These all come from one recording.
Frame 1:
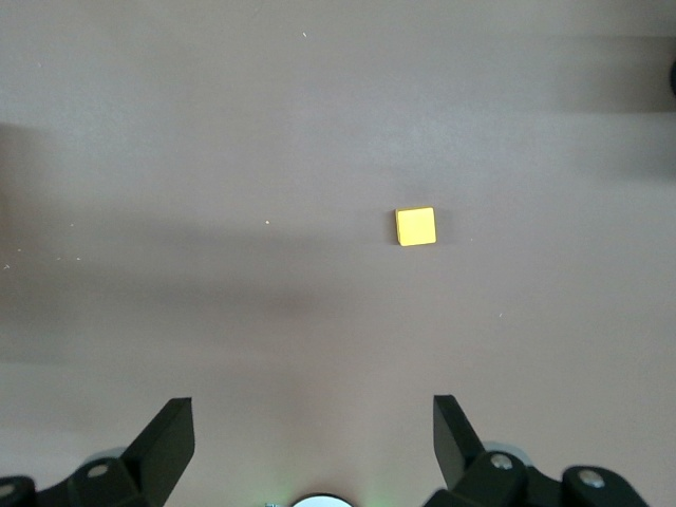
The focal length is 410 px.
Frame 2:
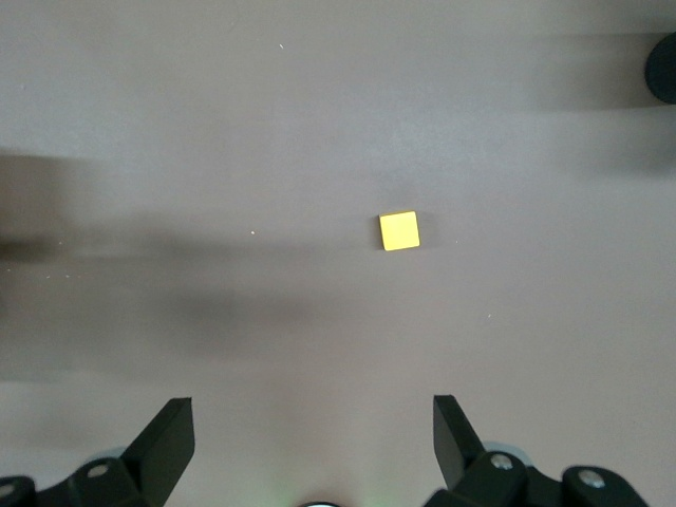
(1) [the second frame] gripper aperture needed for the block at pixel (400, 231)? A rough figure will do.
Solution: That'd be about 50 mm.
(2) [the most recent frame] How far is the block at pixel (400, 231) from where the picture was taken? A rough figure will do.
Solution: About 573 mm.
